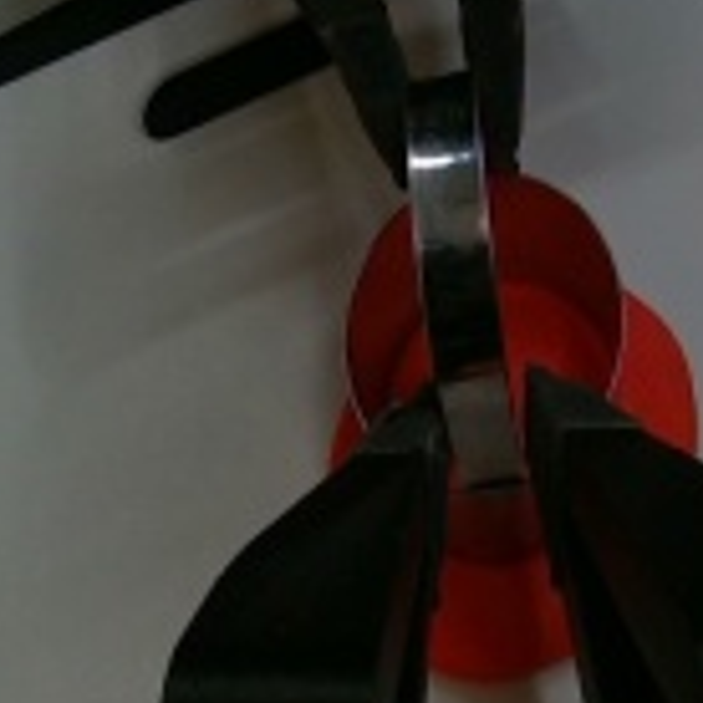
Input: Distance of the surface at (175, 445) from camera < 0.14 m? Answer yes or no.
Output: no
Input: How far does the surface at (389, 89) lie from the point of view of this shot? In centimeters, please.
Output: It's about 16.4 cm away.
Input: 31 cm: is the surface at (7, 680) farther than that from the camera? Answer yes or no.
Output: no
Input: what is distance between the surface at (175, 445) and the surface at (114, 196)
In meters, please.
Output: The distance is about 0.074 m.
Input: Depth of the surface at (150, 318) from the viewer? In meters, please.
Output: I'd estimate 0.240 m.
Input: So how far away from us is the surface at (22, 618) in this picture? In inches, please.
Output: Looks like 8.4 in.
